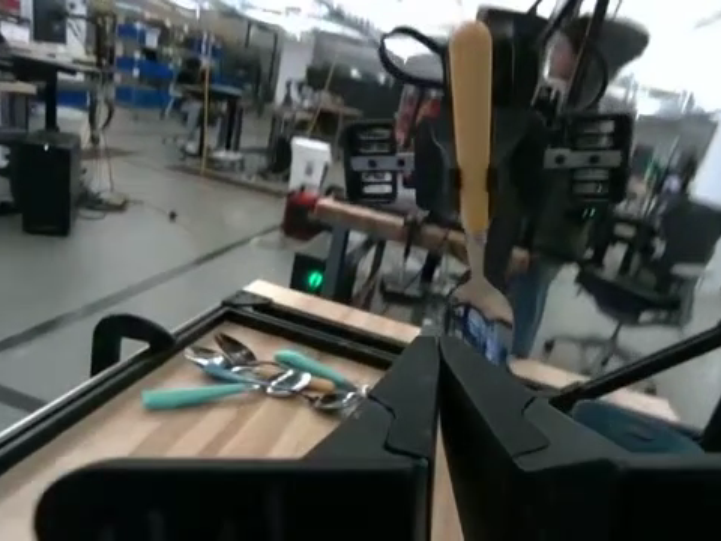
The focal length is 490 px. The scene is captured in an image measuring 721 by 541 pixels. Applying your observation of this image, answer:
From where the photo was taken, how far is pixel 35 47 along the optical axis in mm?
3741

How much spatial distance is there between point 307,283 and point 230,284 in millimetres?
923

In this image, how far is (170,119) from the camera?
214.75 inches

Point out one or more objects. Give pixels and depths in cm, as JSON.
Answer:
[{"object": "spoon", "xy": [470, 136], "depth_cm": 23.2}]

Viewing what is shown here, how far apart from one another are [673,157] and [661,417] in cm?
475.0

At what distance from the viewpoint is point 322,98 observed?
519.7cm

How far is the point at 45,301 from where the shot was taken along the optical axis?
8.138 ft

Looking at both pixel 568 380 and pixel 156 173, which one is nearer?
pixel 568 380

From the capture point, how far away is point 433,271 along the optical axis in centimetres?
299.4

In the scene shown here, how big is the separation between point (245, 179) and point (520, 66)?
544.6cm

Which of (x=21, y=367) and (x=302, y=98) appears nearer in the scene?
(x=21, y=367)

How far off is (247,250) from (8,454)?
330.9 cm

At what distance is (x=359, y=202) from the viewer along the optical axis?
351mm

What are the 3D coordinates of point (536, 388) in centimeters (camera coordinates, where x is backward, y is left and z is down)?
(-70.9, -26.4, 17.7)

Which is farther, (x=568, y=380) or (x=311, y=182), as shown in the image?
(x=311, y=182)

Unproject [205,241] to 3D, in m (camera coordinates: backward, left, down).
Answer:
(-3.720, 1.154, -0.218)

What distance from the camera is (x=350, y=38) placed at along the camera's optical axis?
16.363ft

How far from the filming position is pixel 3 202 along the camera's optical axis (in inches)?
136.34
